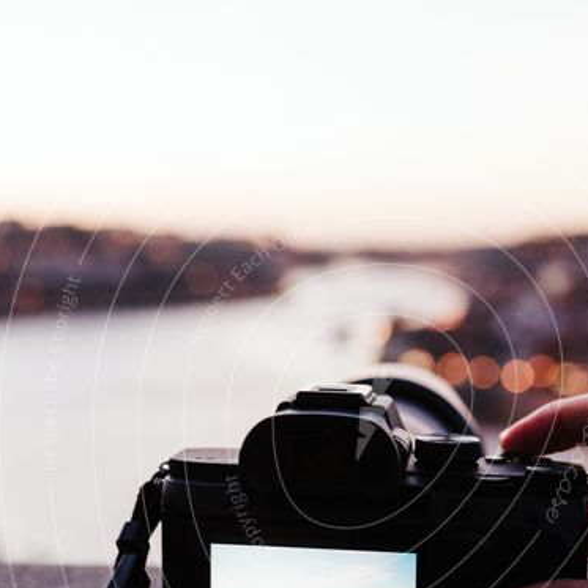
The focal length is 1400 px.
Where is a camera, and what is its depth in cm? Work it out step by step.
Pixel: (366, 561)
Endpoints: (164, 555), (584, 565)
Span in the image = √((584 - 164)² + (565 - 555)²) = 420 px
Real span ≈ 12.5 cm
Distance = focal length · real span / span in the image = 1400 · 12.5 / 420 = 41.7 cm
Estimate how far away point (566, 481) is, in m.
0.41
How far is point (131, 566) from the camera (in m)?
0.42
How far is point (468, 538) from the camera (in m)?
0.41
